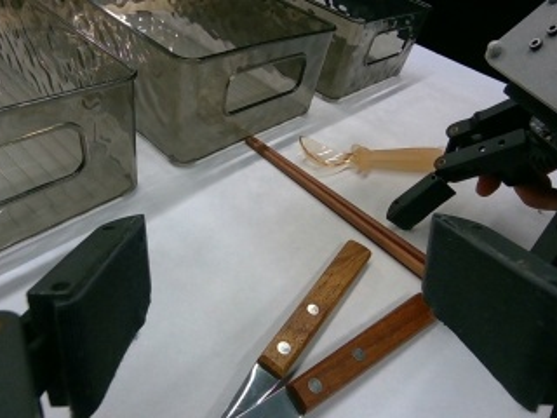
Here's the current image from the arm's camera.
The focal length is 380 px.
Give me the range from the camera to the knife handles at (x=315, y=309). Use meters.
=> 0.185 meters
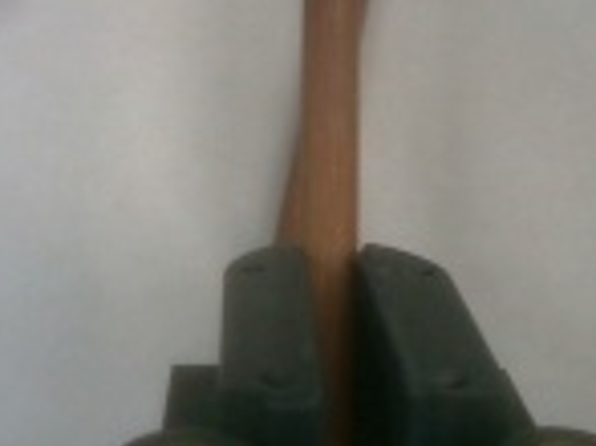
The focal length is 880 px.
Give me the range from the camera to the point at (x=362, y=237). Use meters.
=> 0.138 meters
